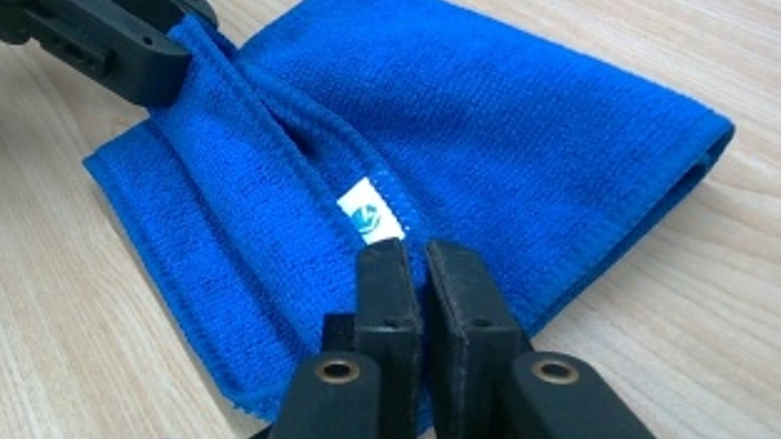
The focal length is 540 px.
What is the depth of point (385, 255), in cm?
9.9
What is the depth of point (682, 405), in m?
0.125
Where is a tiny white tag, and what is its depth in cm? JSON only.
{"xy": [365, 205], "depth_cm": 12.7}
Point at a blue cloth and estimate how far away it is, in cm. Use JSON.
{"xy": [527, 153], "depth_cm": 13.9}
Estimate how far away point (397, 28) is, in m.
0.181
